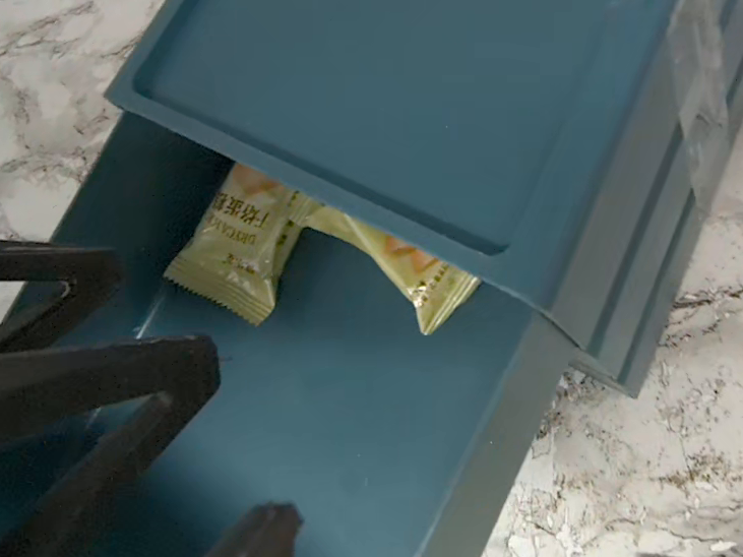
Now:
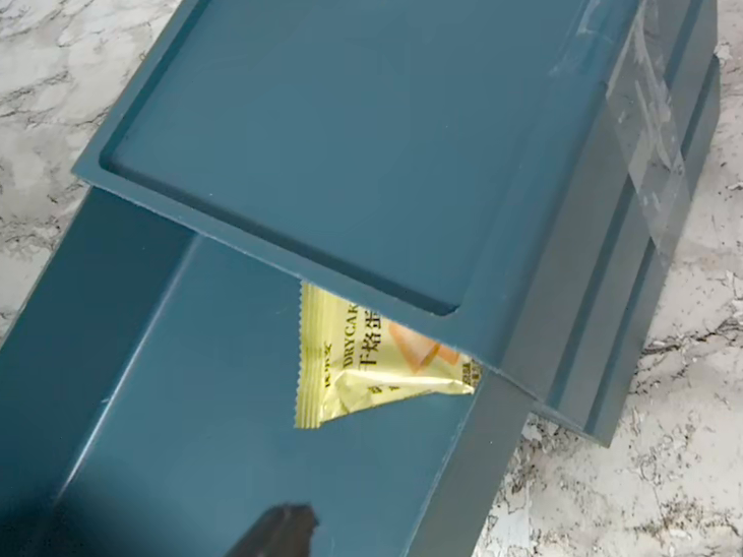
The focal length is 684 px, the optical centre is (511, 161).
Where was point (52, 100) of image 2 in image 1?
[77, 30]
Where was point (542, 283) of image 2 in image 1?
[594, 226]
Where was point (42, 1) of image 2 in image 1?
out of view
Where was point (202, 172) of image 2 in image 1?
[239, 100]
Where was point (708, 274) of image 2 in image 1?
out of view
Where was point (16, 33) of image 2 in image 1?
out of view
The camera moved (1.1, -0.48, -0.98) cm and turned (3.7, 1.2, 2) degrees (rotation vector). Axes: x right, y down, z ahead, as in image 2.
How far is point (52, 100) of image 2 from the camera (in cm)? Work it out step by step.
Same point in image 1: (77, 30)
Lens distortion: small, but non-square pixels can throw off triangulation
Depth by eye ~ 62.9 cm
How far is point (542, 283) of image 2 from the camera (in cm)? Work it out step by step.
Same point in image 1: (594, 226)
Lens distortion: small, but non-square pixels can throw off triangulation
Depth by eye ~ 20.2 cm
